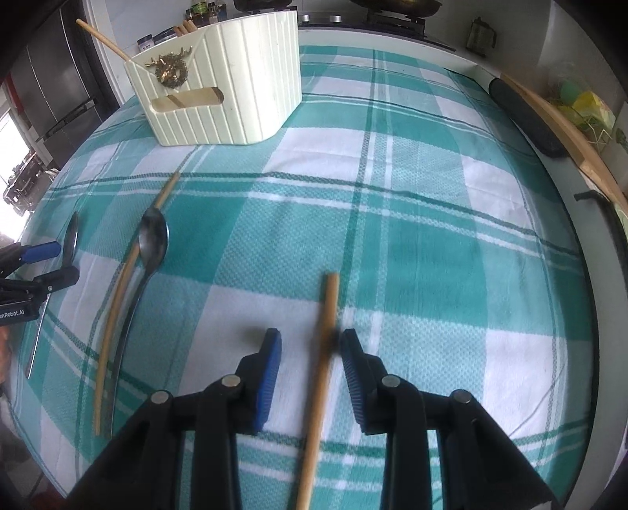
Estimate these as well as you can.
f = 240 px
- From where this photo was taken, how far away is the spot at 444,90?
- Close to 281 mm.
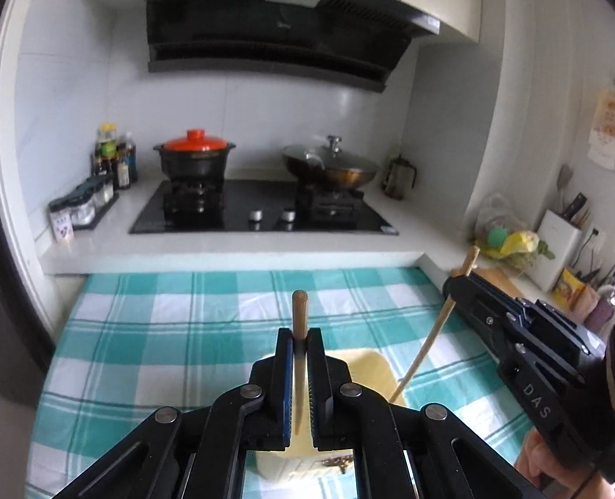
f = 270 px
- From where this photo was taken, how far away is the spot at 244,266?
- Close to 606 mm.
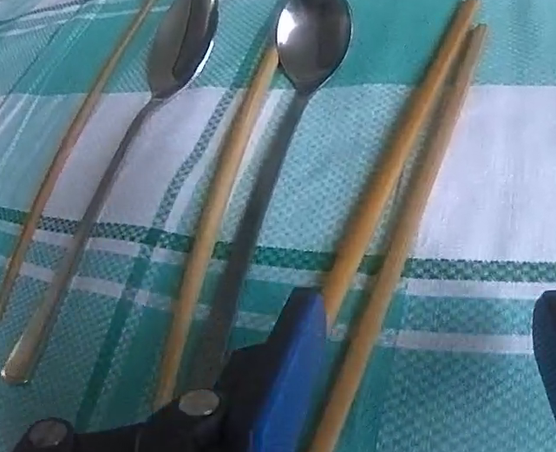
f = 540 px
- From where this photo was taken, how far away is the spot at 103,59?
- Close to 287 mm.
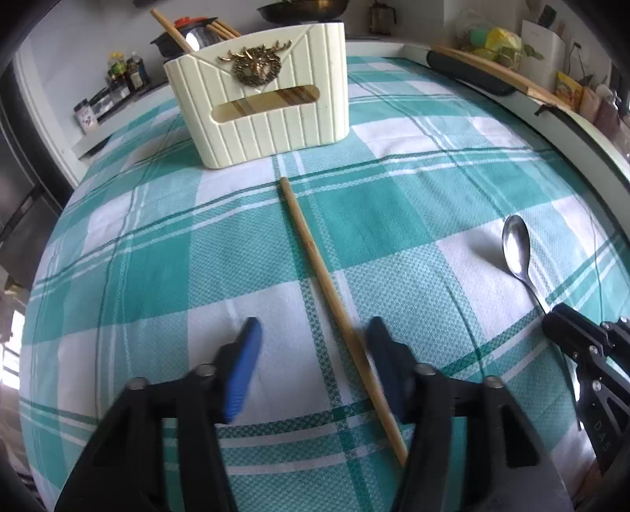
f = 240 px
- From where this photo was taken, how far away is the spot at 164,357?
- Close to 123 mm.
